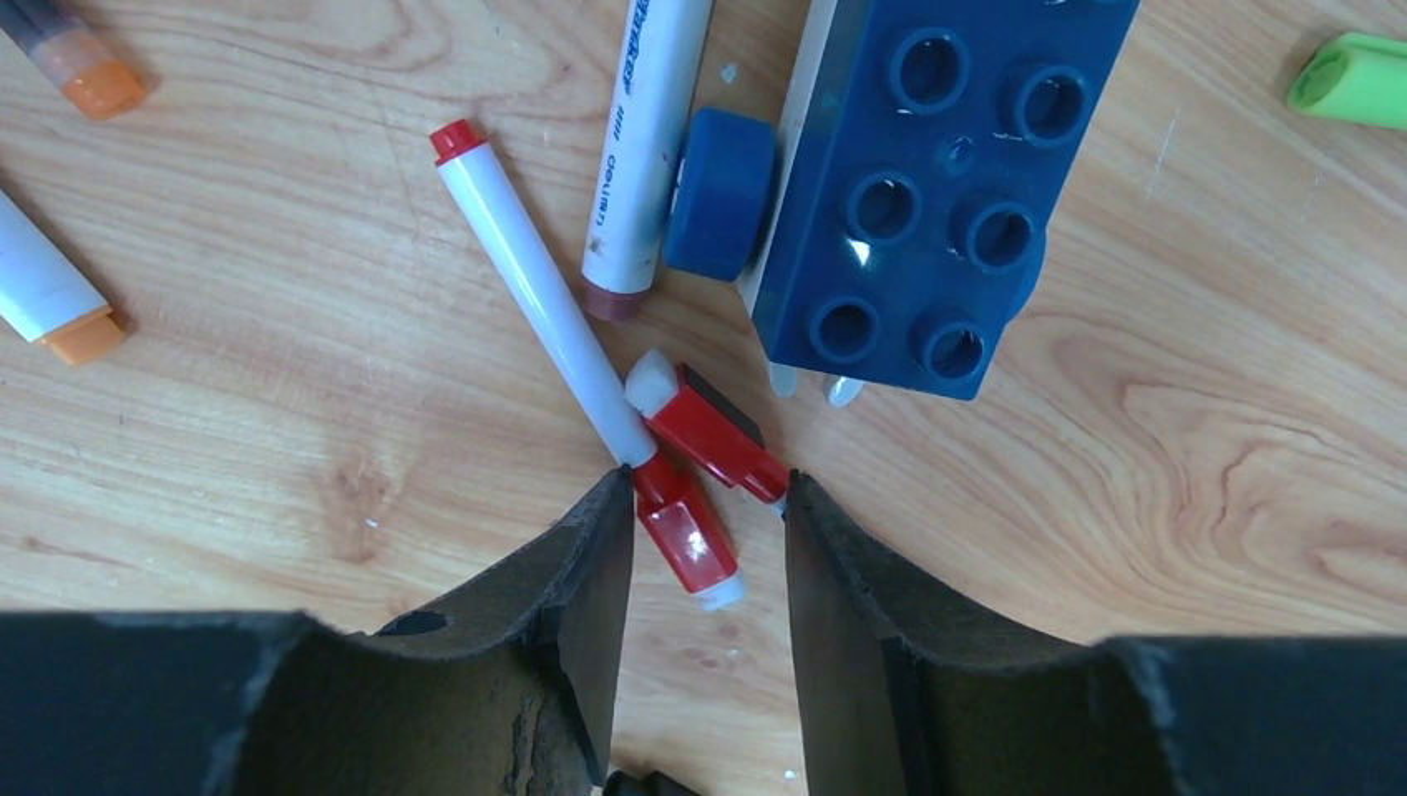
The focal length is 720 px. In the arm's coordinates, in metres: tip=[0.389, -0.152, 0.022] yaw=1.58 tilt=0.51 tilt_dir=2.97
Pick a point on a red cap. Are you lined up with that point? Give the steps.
Red cap: pixel (676, 513)
Where the gripper would land: (707, 479)
Offset right in the picture ≈ -0.007 m
Offset up in the picture ≈ -0.006 m
Picture right, in the arm's axes = (cos(yaw), sin(yaw)) = (cos(1.58), sin(1.58)) = (-0.009, 1.000)
Picture up, in the arm's axes = (-sin(yaw), cos(yaw)) = (-1.000, -0.009)
Move = offset right * picture right + offset up * picture up = -0.007 * (-0.009, 1.000) + (-0.006) * (-1.000, -0.009) = (0.006, -0.007) m
New position = tip + move = (0.389, -0.152) + (0.006, -0.007) = (0.395, -0.159) m
Length of the move = sqrt(0.006^2 + (-0.007)^2) = 0.009 m
Lined up (within 0.02 m)? 0.009 < 0.02, so yes
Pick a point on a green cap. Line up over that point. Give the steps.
Green cap: pixel (1351, 87)
Where the gripper would land: (707, 479)
Offset right in the picture ≈ 0.115 m
Offset up in the picture ≈ 0.080 m
Picture right, in the arm's axes = (cos(yaw), sin(yaw)) = (cos(1.58), sin(1.58)) = (-0.009, 1.000)
Picture up, in the arm's axes = (-sin(yaw), cos(yaw)) = (-1.000, -0.009)
Move = offset right * picture right + offset up * picture up = 0.115 * (-0.009, 1.000) + 0.080 * (-1.000, -0.009) = (-0.081, 0.114) m
New position = tip + move = (0.389, -0.152) + (-0.081, 0.114) = (0.308, -0.038) m
Length of the move = sqrt((-0.081)^2 + 0.114^2) = 0.140 m
Lined up before moving (within 0.02 m)? 0.140 >= 0.02, so no
